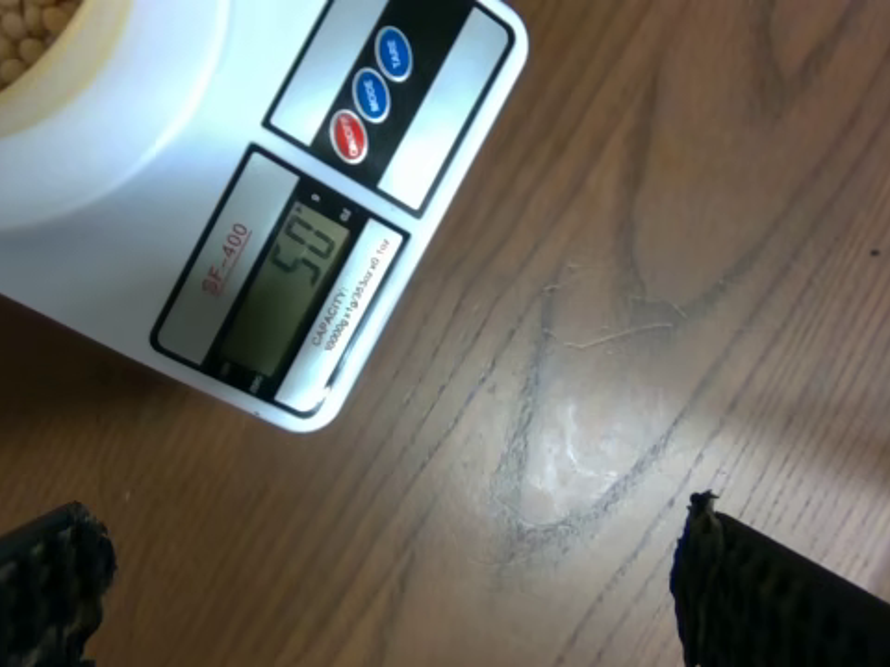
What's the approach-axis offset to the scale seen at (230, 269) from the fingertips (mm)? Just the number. 99
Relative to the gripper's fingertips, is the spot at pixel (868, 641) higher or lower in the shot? lower
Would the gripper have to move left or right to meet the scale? left
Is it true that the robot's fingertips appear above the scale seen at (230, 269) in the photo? no
